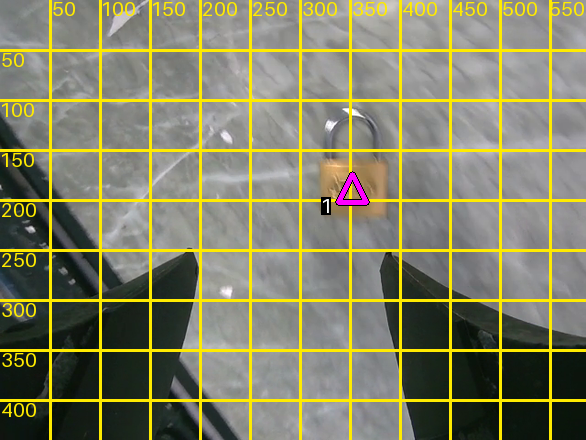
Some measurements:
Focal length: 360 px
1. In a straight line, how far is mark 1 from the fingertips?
0.074 m
